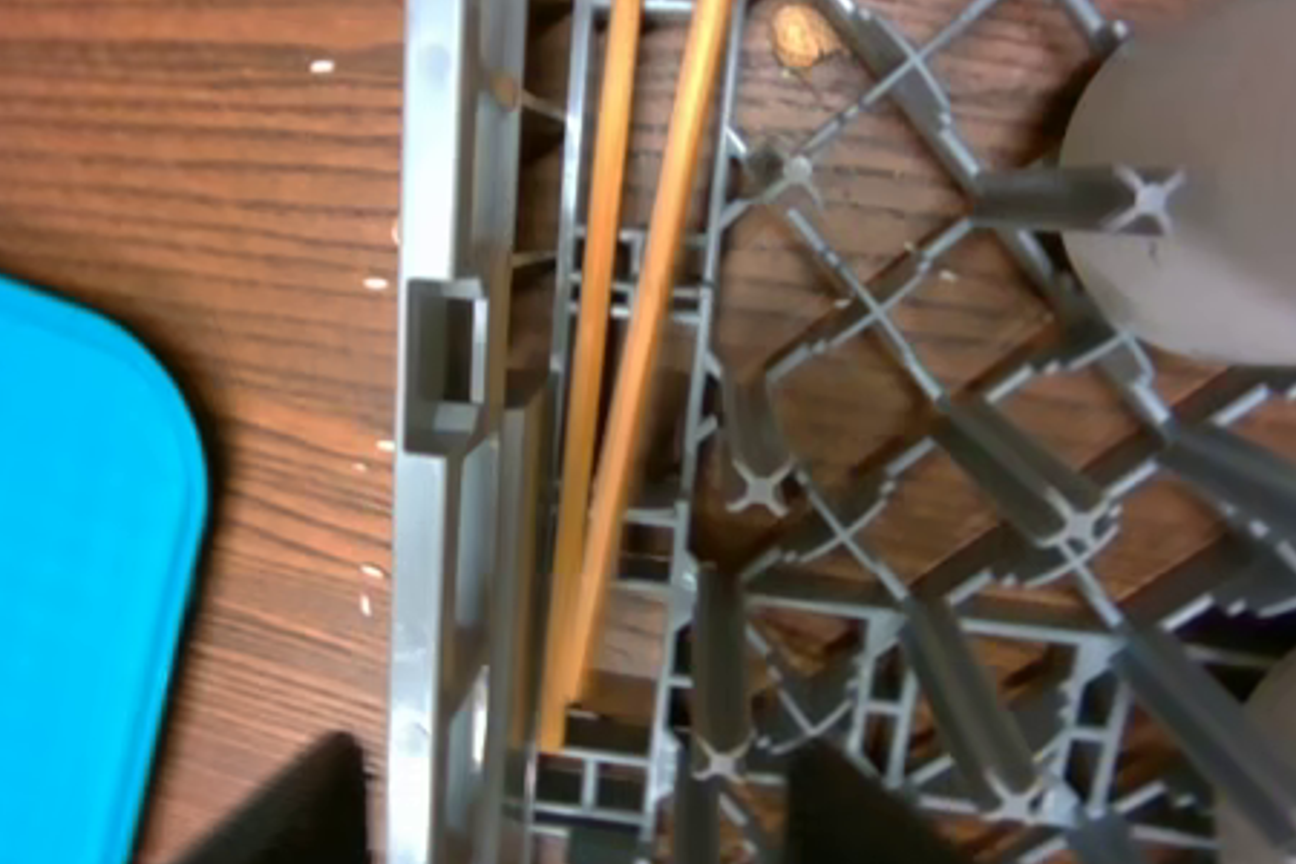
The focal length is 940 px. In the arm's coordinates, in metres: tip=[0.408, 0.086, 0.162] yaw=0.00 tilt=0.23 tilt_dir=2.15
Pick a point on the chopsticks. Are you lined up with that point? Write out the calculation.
Chopsticks: at (640, 335)
Spot straight below the gripper: (651, 436)
Gap right in the picture ≈ -0.002 m
Gap up in the picture ≈ 0.028 m
Picture right, in the arm's axes = (cos(yaw), sin(yaw)) = (cos(0.00), sin(0.00)) = (1.000, 0.000)
Picture up, in the arm's axes = (-sin(yaw), cos(yaw)) = (0.000, 1.000)
Move = gap right · picture right + gap up · picture up = -0.002 · (1.000, 0.000) + 0.028 · (0.000, 1.000) = (-0.002, 0.028) m
Target = tip + move = (0.408, 0.086) + (-0.002, 0.028) = (0.406, 0.114) m
Length of the move = √((-0.002)² + 0.028²) = 0.028 m
Lined up (within 0.02 m)? 0.028 ≥ 0.02, so no
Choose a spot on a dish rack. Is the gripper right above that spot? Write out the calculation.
Dish rack: at (433, 508)
Spot straight below the gripper: (651, 436)
Gap right in the picture ≈ -0.033 m
Gap up in the picture ≈ 0.007 m (as if seen from straight overhead; perspective puts the point's pixel below the landing spot)
Picture right, in the arm's axes = (cos(yaw), sin(yaw)) = (cos(0.00), sin(0.00)) = (1.000, 0.000)
Picture up, in the arm's axes = (-sin(yaw), cos(yaw)) = (0.000, 1.000)
Move = gap right · picture right + gap up · picture up = -0.033 · (1.000, 0.000) + 0.007 · (0.000, 1.000) = (-0.033, 0.007) m
Target = tip + move = (0.408, 0.086) + (-0.033, 0.007) = (0.375, 0.093) m
Length of the move = √((-0.033)² + 0.007²) = 0.034 m
Lined up (within 0.02 m)? 0.034 ≥ 0.02, so no
